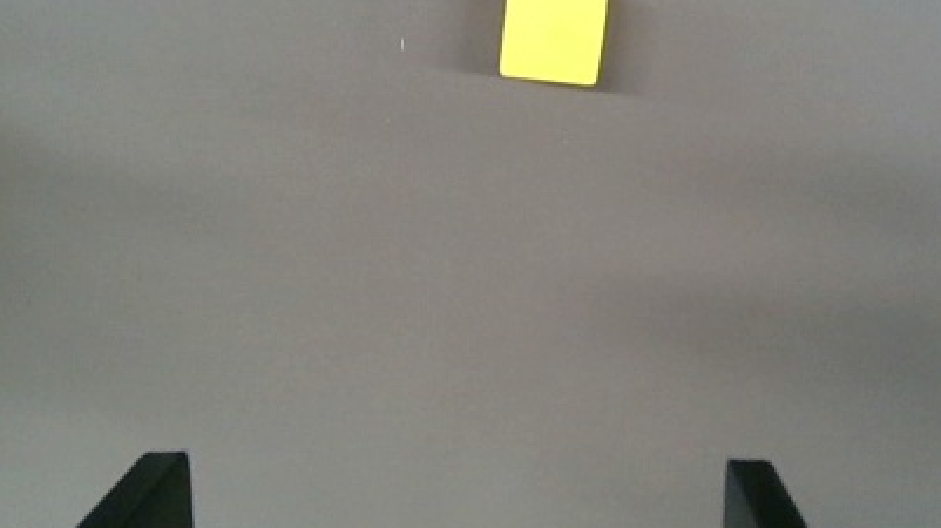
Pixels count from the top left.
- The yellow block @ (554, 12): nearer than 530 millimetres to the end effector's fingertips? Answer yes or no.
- Yes.
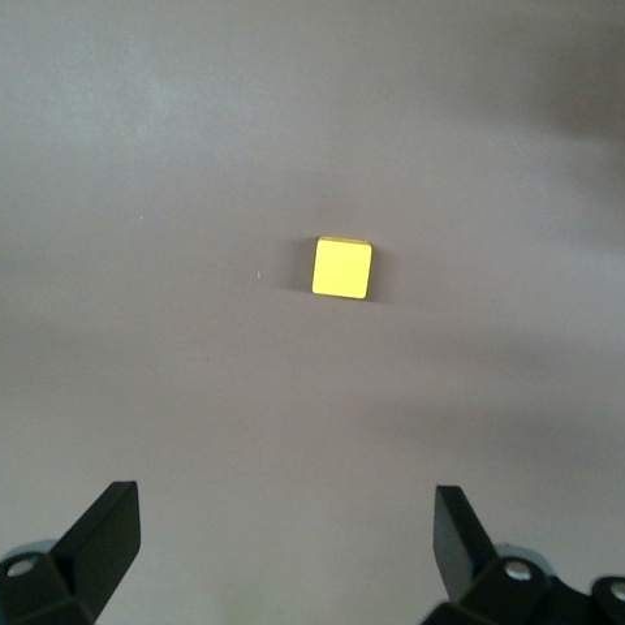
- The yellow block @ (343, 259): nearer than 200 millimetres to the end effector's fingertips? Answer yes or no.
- No.
